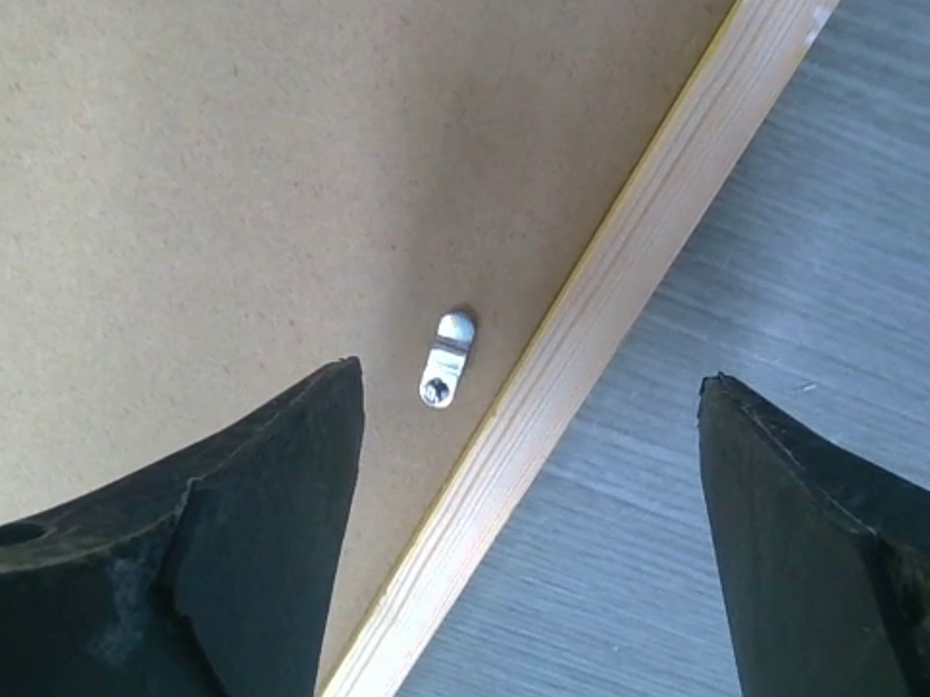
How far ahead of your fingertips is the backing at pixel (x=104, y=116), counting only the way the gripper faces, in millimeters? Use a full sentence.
In the pointing direction, the distance still to close between the jaws and the backing at pixel (x=104, y=116) is 62 millimeters.

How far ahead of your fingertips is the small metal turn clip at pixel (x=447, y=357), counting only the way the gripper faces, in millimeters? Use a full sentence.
In the pointing direction, the distance still to close between the jaws and the small metal turn clip at pixel (x=447, y=357) is 28 millimeters.

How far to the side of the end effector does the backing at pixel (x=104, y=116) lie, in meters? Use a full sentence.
The side-to-side move that centers the gripper on the backing at pixel (x=104, y=116) is 0.092 meters left.

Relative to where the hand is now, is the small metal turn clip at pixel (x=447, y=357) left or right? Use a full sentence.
Horizontally, the small metal turn clip at pixel (x=447, y=357) is offset from the gripper to the left.

